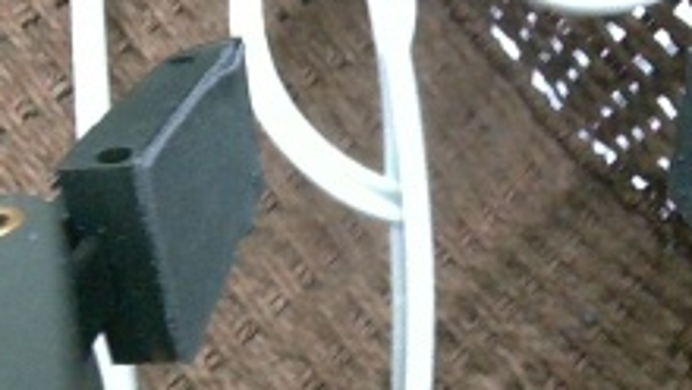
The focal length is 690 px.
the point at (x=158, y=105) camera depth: 9.0 centimetres.
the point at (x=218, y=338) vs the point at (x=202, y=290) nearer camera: The point at (x=202, y=290).
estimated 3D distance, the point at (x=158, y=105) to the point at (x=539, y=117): 17.7 centimetres.
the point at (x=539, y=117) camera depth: 24.0 centimetres.
